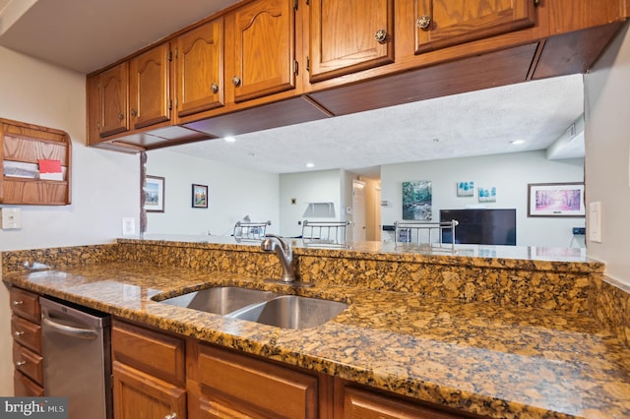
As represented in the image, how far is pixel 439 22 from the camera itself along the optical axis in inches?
33.9

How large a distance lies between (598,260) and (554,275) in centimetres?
12

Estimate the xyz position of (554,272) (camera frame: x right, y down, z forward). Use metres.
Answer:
(0.75, 0.20, 0.92)

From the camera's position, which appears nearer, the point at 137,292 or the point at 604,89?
the point at 604,89

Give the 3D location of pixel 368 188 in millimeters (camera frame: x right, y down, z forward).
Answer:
(1555, -613, 8453)

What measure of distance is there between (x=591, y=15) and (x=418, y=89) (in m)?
0.48

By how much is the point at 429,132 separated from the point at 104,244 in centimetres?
357

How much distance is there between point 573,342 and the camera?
0.69 m

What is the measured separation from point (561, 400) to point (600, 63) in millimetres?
914

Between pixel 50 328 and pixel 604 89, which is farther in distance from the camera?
pixel 50 328

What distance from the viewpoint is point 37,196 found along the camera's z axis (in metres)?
1.67

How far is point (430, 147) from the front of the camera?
4504 mm

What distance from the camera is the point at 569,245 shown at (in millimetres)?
4695

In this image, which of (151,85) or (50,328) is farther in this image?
(151,85)

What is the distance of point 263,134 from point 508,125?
2.96 meters

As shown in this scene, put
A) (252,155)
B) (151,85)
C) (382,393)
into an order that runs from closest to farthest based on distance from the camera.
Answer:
(382,393) → (151,85) → (252,155)

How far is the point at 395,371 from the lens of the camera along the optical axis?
0.57m

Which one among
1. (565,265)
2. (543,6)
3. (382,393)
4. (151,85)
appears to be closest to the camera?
(382,393)

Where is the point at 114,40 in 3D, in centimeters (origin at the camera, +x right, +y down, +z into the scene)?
(-104, -88, 152)

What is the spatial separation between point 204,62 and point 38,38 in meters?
0.94

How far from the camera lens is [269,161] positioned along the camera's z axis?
566 cm

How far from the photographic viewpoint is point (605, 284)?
2.55 feet

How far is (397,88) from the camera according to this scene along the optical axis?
42.1 inches
